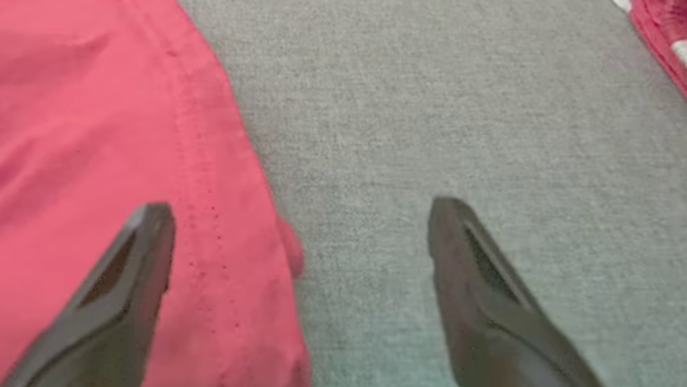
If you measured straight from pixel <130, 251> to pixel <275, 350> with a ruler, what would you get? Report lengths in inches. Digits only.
1.5
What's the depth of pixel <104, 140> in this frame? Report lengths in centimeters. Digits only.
14.9
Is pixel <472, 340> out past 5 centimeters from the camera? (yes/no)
yes
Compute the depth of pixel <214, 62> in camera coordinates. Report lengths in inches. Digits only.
7.0
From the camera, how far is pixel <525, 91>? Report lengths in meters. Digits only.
0.202
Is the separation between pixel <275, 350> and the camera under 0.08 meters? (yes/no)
no
